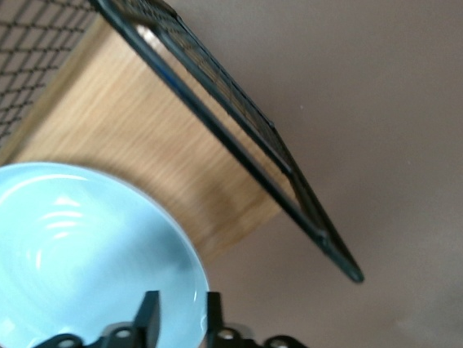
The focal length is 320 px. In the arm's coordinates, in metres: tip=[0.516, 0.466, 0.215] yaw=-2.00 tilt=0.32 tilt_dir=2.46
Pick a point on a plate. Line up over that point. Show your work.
Plate: pixel (55, 248)
Going straight down, the gripper lands at: (193, 265)
Offset right in the image ≈ -0.099 m
Offset up in the image ≈ 0.000 m
Image right, in the arm's axes = (cos(yaw), sin(yaw)) = (cos(-2.00), sin(-2.00)) = (-0.416, -0.909)
Image up, in the arm's axes = (-sin(yaw), cos(yaw)) = (0.909, -0.416)
Move = offset right · image right + offset up · image up = -0.099 · (-0.416, -0.909) + 0.000 · (0.909, -0.416) = (0.041, 0.090) m
Goal = tip + move = (0.516, 0.466) + (0.041, 0.090) = (0.557, 0.556) m
Distance to move = √(0.041² + 0.090²) = 0.099 m
Lined up before the move (within 0.02 m)? 0.099 ≥ 0.02, so no
